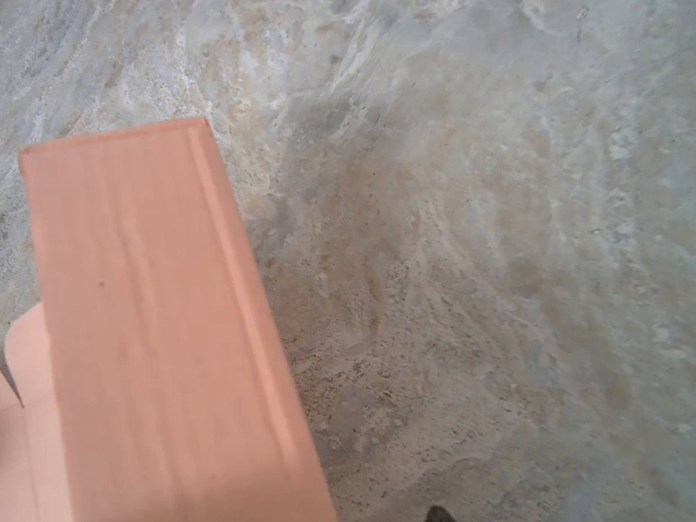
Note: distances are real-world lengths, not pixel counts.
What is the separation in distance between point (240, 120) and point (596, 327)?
176 mm

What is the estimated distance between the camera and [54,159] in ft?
0.28

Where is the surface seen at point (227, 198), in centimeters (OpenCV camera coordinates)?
(-2.7, -1.2, 8.3)

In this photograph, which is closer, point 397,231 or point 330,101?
point 397,231

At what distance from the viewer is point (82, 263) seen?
0.07 m

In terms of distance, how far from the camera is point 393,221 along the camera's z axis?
168 millimetres

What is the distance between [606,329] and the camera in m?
0.14

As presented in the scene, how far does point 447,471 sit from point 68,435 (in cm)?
12.5

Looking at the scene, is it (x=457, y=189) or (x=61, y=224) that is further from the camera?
(x=457, y=189)

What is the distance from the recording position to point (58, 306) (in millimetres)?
69

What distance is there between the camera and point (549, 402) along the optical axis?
0.451 feet

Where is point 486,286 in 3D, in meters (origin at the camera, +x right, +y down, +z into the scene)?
(0.050, 0.010, 0.152)

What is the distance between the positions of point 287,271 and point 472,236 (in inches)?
3.06

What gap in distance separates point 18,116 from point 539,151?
32.4 cm

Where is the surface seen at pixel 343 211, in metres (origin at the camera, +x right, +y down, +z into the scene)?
(-0.003, -0.019, 0.175)

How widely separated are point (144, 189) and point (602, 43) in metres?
0.17

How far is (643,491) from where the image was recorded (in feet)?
0.41

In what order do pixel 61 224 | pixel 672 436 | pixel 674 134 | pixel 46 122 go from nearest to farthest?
pixel 61 224 → pixel 672 436 → pixel 674 134 → pixel 46 122

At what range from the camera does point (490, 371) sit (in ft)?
0.47

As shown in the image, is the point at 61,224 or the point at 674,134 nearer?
the point at 61,224

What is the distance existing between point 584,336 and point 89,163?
6.14 inches

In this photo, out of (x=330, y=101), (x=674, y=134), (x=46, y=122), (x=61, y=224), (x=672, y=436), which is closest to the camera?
(x=61, y=224)

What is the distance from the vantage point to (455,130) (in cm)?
17.0
